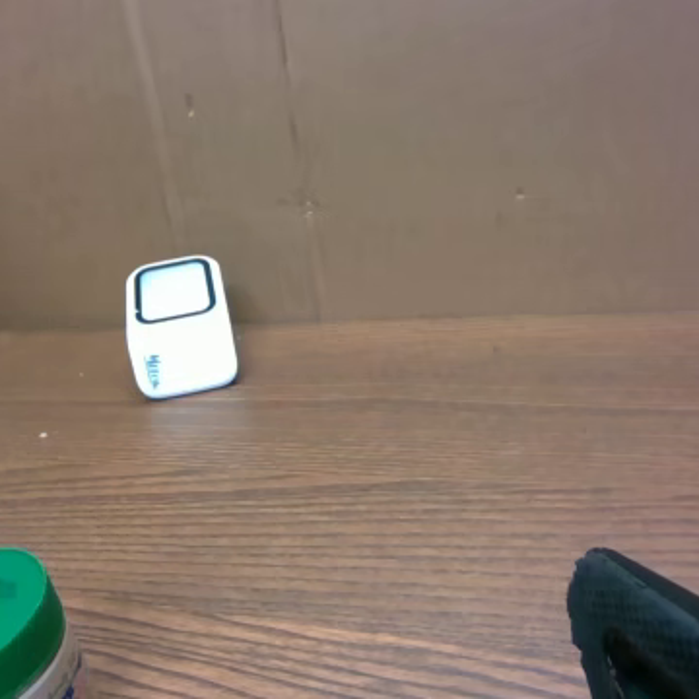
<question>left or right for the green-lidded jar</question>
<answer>left</answer>
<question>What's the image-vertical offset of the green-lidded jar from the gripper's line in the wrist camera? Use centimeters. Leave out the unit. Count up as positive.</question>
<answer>-12</answer>
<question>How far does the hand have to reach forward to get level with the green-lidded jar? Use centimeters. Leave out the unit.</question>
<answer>9</answer>
